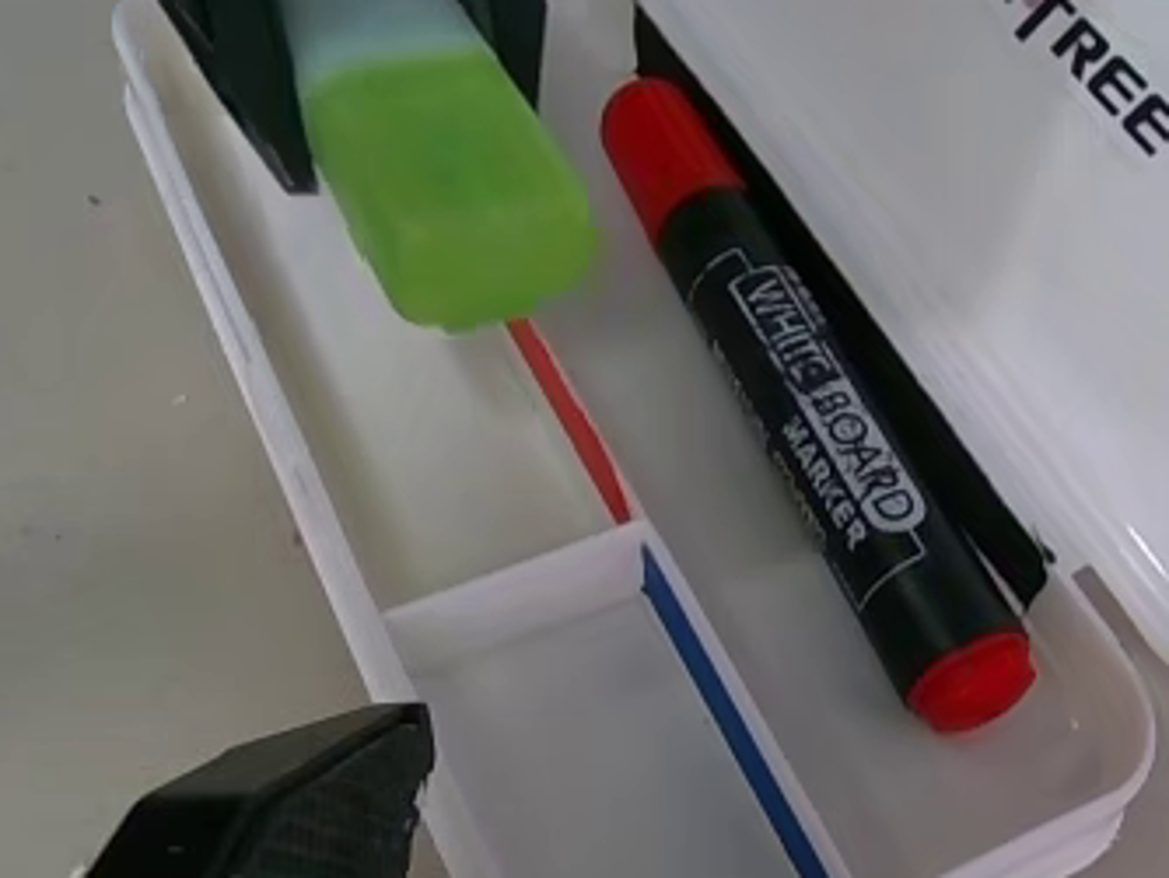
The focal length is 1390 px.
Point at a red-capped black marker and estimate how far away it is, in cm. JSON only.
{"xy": [946, 638], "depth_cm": 16.2}
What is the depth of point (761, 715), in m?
0.172
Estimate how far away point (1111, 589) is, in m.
0.164
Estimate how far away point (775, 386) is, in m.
0.180
